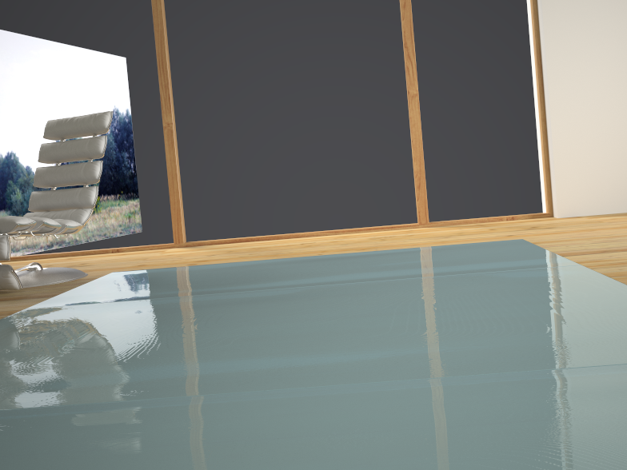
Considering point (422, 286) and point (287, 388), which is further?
point (422, 286)

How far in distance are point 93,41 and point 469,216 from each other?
125 inches

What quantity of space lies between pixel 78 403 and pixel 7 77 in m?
4.50

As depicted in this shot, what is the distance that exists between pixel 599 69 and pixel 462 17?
1.07 m

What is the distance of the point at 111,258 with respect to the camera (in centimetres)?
512

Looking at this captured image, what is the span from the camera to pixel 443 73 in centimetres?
526

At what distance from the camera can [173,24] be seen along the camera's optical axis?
5363 millimetres

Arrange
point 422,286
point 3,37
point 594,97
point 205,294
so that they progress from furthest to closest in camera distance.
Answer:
point 3,37 → point 594,97 → point 205,294 → point 422,286

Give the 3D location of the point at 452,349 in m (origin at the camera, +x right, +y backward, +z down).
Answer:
(0.36, -1.85, 0.30)

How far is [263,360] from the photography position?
1927 millimetres

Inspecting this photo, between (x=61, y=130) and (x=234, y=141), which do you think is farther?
(x=234, y=141)

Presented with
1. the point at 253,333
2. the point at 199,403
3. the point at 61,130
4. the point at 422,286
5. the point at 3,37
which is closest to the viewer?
the point at 199,403

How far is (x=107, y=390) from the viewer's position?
1781 mm

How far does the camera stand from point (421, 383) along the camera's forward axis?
1.60 metres

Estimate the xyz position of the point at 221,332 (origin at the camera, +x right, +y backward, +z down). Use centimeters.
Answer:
(-30, -232, 31)

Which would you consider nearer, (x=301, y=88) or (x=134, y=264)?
(x=134, y=264)

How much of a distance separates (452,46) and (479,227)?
4.56 feet

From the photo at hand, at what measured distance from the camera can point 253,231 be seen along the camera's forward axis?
547 cm

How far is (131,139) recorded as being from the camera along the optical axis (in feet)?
17.9

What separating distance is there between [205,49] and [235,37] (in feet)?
0.82

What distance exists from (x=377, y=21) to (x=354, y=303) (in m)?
3.26

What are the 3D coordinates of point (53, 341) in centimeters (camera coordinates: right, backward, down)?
(-87, -242, 35)

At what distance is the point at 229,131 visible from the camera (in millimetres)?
5412
